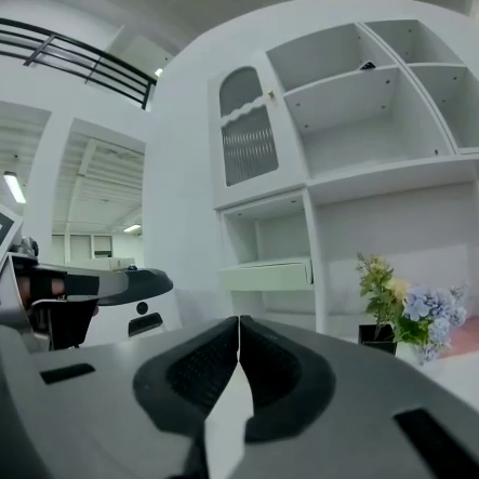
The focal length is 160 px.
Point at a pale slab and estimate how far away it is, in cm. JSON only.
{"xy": [269, 274], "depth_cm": 36.4}
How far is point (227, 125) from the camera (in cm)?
51.0
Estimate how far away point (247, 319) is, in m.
0.102
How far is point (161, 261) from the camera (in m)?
1.134
